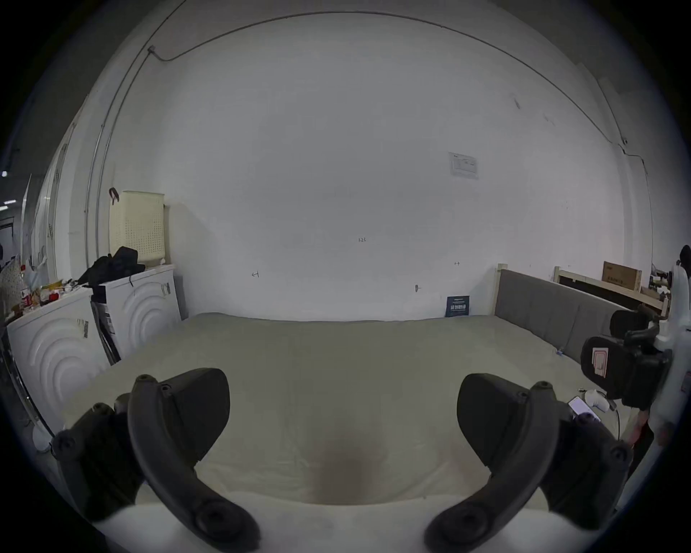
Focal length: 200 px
**Give me the depth of the spot at pixel <323, 195>. Give it in centimeters.**
From the lens, the spot at pixel <323, 195> is about 108.1 centimetres away.

**Checking: how far is the spot at pixel <340, 168> from the spot at pixel <360, 290> (centimeters)?**
The distance of the spot at pixel <340, 168> from the spot at pixel <360, 290> is about 71.3 centimetres.

**What's the distance to the spot at pixel <215, 304> from the camera position (centimeters)?**
From where the picture was taken, the spot at pixel <215, 304> is about 119.5 centimetres away.

**depth of the spot at pixel <363, 179>
Give it in centimeters.**
The spot at pixel <363, 179> lies at roughly 106.7 centimetres from the camera.

**Measure how far the spot at pixel <323, 195> and the spot at pixel <363, 179> are from each other. Give it in centimeters.**
Measured in 3D, the distance from the spot at pixel <323, 195> to the spot at pixel <363, 179> is 24.6 centimetres.

